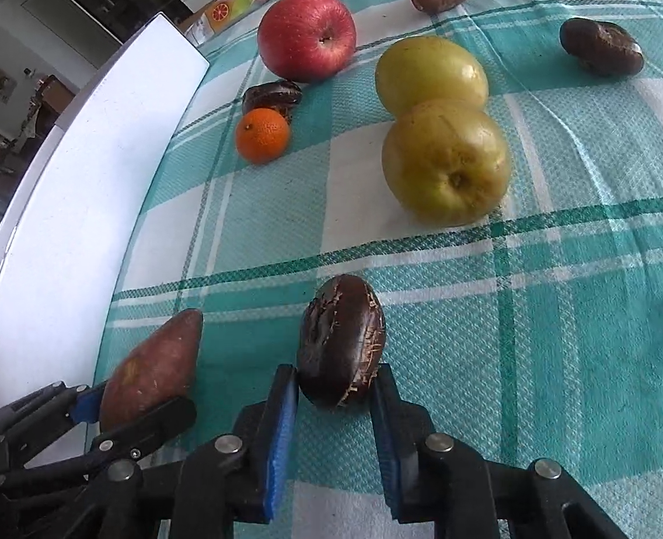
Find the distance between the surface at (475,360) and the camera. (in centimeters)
11.2 centimeters
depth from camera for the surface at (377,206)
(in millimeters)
161 millimeters
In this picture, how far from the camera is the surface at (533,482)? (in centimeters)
5.9 centimeters
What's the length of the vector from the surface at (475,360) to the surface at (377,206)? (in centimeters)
8.1 centimeters
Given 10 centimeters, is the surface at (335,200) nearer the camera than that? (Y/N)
N
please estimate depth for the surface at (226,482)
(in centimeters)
6.4 centimeters
